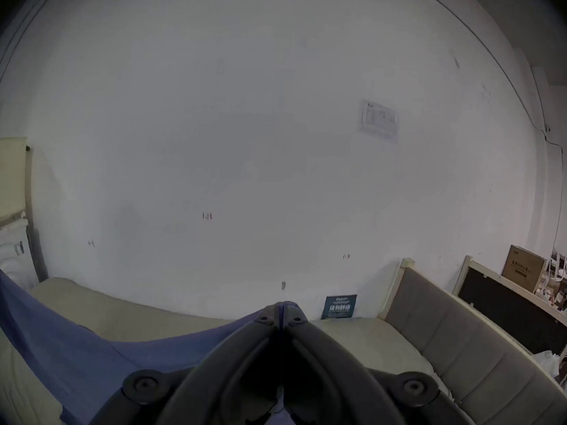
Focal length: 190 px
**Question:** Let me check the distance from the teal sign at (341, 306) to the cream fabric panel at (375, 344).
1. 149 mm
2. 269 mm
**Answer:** 2

